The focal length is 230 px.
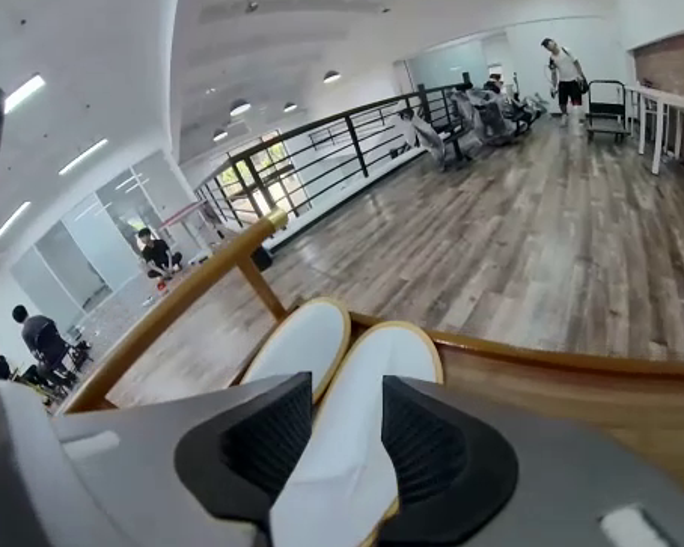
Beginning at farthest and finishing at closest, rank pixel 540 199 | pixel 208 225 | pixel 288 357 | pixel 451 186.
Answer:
pixel 208 225
pixel 451 186
pixel 540 199
pixel 288 357

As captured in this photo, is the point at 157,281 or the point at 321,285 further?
the point at 157,281

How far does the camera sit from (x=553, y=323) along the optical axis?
2.401 feet

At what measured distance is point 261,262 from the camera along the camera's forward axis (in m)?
2.049

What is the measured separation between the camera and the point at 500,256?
113.3cm

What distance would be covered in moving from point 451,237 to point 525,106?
3798mm

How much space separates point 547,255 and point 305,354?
4.564 ft

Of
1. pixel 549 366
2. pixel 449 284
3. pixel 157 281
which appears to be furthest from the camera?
pixel 157 281

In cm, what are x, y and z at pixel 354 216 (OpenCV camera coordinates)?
(12.9, -58.4, 226.9)

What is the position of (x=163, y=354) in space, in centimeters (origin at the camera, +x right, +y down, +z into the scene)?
(-151.8, 70.3, 161.3)

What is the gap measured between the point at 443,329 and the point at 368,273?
2.106 feet

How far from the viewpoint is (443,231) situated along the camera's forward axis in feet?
4.993

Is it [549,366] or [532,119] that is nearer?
[549,366]

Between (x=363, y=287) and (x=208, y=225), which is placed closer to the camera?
(x=363, y=287)

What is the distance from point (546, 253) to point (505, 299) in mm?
435

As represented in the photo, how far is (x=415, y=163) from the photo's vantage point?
3078mm

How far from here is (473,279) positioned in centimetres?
109.6

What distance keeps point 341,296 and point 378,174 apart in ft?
7.281

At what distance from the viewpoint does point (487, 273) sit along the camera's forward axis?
3.571ft

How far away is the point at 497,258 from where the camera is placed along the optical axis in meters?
1.134

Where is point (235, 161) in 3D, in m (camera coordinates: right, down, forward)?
(-1.012, -1.047, 1.914)

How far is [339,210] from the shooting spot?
257.7 centimetres

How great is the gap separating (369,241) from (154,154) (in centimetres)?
602.5
